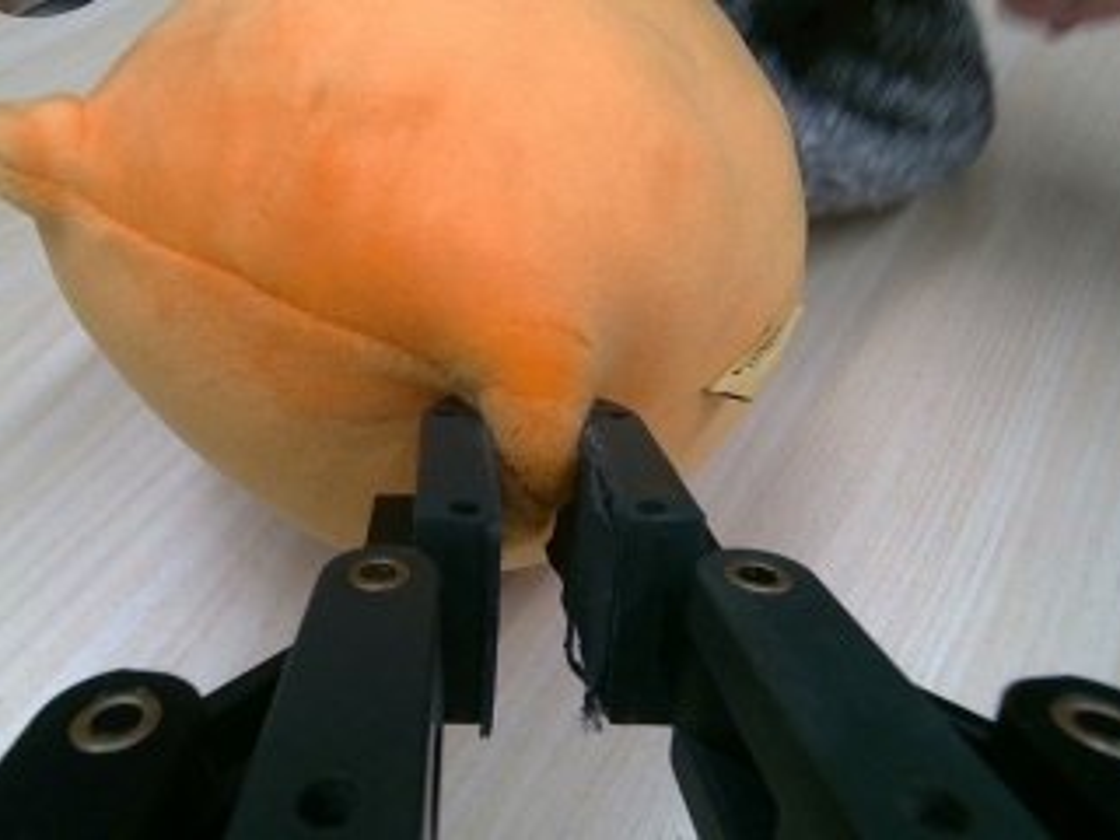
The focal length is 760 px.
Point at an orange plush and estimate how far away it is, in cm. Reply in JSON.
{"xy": [390, 204], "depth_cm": 9.1}
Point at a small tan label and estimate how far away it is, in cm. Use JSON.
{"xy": [743, 379], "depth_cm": 13.5}
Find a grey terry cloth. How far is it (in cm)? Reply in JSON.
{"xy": [873, 61], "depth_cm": 19.2}
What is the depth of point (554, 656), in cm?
16.5
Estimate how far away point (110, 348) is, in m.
0.12
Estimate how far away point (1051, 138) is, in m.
0.26
